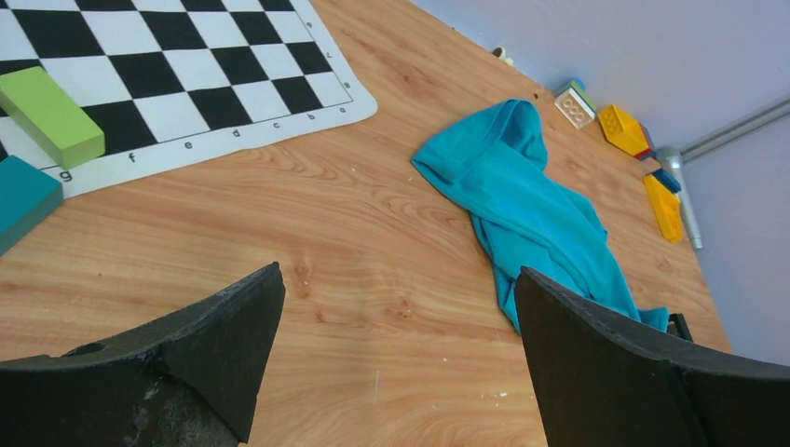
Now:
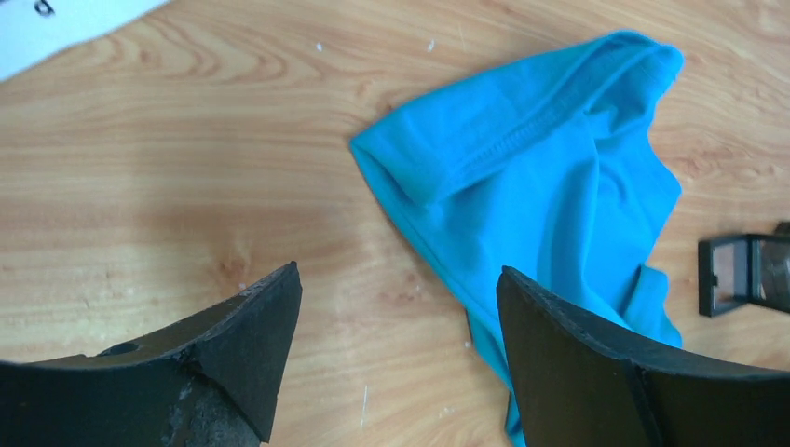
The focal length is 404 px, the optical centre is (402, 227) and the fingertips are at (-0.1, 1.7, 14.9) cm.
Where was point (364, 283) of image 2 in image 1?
[376, 299]
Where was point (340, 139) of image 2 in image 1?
[362, 214]
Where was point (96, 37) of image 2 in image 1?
[253, 148]
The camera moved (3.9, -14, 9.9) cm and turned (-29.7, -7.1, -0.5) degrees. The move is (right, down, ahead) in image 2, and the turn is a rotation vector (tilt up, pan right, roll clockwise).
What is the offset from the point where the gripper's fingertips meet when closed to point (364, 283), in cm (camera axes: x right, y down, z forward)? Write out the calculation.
Match in image 1: (376, 299)
Lens distortion: small
With the camera's turn undone = (376, 299) rotated by (29.7, 7.1, 0.5) degrees = (428, 83)
Shift in y = 83 - 283 = -200 px
Pixels from centre = 83 - 227 = -144 px
Depth = (focal length * move down - pixels from centre * move ahead) / shift = (404 * (-14) - (-144) * 9.9) / (-200) = (-5656 - (-1425.6)) / (-200) = -4230.4 / (-200) = 21.2 cm
Right of the camera = (x - centre x) * depth / focal length = (364 - 402) * 21.2 / 404 = -2.0 cm
Down from the camera = (y - centre y) * depth / focal length = (283 - 227) * 21.2 / 404 = 2.9 cm
From the fingertips = (right, down, depth) - fingertips = (-2.0, 2.9, 21.2) - (-0.1, 1.7, 14.9) = (-1.9, 1.2, 6.3) cm
Is that point where the fingertips would close? no
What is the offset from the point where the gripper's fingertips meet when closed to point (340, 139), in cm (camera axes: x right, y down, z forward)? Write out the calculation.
Match in image 1: (362, 214)
Lens distortion: small
With the camera's turn undone = (362, 214) rotated by (29.7, 7.1, 0.5) degrees = (412, -21)
Shift in y = -21 - 139 = -160 px
Pixels from centre = -21 - 227 = -248 px
Depth = (focal length * move down - pixels from centre * move ahead) / shift = (404 * (-14) - (-248) * 9.9) / (-160) = (-5656 - (-2455.2)) / (-160) = -3200.8 / (-160) = 20.0 cm
Right of the camera = (x - centre x) * depth / focal length = (340 - 402) * 20.0 / 404 = -3.1 cm
Down from the camera = (y - centre y) * depth / focal length = (139 - 227) * 20.0 / 404 = -4.4 cm
From the fingertips = (right, down, depth) - fingertips = (-3.1, -4.4, 20.0) - (-0.1, 1.7, 14.9) = (-3.0, -6.1, 5.1) cm
Is that point where the fingertips would close? no
